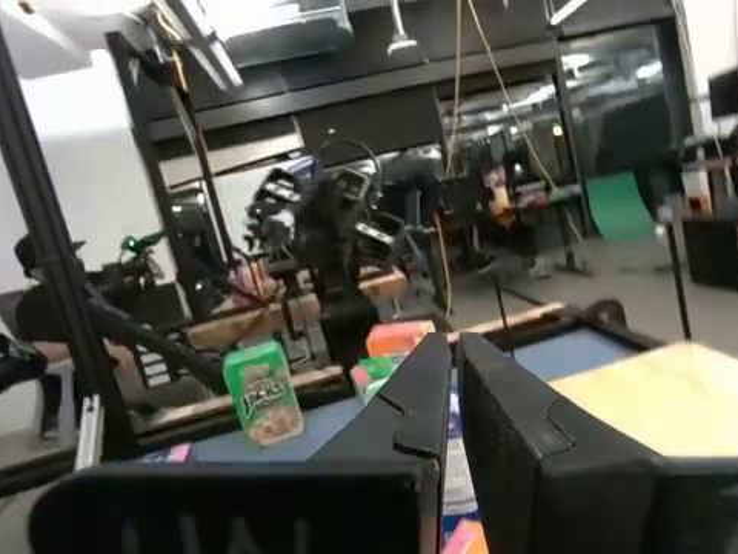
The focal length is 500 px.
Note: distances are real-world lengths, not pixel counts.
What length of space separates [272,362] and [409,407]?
24.77 inches

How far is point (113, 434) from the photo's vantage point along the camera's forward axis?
778 millimetres

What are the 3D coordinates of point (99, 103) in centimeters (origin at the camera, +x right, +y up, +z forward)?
(-147.1, 94.9, 285.4)

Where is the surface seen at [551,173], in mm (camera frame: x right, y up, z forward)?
(1466, 834, 3892)

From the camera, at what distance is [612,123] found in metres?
3.89

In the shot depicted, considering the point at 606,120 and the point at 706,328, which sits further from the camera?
the point at 606,120

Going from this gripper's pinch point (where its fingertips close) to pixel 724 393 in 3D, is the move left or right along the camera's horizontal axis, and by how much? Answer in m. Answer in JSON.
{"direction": "right", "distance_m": 0.292}

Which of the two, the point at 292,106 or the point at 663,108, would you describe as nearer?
the point at 292,106

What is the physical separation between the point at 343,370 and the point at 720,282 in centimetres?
337.8

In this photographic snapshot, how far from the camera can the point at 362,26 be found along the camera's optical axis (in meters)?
3.10

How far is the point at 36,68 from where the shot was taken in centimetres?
275.4

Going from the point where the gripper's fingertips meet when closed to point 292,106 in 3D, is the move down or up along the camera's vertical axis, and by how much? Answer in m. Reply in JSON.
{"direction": "up", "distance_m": 1.027}

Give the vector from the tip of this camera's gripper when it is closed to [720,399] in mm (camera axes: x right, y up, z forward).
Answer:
(280, -87, 291)

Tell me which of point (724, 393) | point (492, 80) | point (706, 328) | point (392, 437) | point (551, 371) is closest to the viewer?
point (392, 437)

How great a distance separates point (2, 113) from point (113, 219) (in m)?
2.38

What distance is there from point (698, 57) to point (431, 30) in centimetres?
228.6

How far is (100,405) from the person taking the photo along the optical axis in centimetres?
77.1

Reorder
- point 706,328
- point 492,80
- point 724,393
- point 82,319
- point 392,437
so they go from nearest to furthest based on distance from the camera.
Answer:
point 392,437 → point 724,393 → point 82,319 → point 706,328 → point 492,80

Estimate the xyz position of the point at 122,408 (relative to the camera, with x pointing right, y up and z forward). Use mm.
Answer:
(-370, -198, 785)

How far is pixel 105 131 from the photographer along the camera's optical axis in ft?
9.40

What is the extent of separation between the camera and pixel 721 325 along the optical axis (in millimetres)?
2475

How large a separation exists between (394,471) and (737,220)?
150.53 inches

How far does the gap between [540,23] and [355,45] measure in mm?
1616

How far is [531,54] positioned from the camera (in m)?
3.71

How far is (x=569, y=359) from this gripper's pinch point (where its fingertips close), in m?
0.61

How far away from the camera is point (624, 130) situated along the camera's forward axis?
3.92m

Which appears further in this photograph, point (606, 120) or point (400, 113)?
point (606, 120)
